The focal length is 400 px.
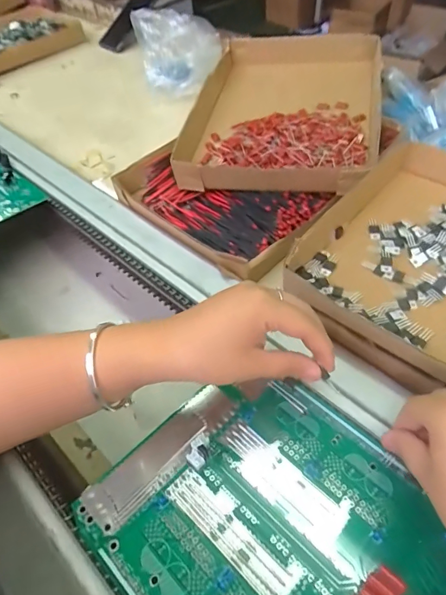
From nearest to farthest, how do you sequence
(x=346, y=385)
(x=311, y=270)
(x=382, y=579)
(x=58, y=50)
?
(x=382, y=579)
(x=346, y=385)
(x=311, y=270)
(x=58, y=50)

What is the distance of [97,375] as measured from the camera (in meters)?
0.257

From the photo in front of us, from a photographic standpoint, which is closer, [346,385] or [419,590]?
[419,590]

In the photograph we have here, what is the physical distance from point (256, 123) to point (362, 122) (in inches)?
5.24

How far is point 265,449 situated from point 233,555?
71mm

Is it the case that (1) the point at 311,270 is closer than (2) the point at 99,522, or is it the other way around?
(2) the point at 99,522

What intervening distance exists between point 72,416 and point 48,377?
3.4 cm

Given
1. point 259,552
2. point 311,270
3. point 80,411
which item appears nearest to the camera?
point 259,552

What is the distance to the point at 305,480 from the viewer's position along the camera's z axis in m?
0.277

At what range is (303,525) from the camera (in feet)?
0.851

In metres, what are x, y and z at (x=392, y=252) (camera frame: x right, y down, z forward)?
(0.155, -0.041, 0.362)

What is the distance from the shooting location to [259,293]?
25.3 cm

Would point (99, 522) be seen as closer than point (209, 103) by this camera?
Yes

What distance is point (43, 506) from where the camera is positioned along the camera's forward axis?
27.1 cm

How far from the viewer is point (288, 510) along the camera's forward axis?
0.873 ft

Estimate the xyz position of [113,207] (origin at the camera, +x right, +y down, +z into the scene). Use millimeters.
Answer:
(-132, -109, 490)

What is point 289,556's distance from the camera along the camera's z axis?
0.247m

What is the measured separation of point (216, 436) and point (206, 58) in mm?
646

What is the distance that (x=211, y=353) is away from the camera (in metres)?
0.252

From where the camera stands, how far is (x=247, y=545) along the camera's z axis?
0.254m

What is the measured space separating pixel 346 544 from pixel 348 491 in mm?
33

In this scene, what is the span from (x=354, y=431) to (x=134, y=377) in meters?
0.169

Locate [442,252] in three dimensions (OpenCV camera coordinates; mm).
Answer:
(196, -40, 354)
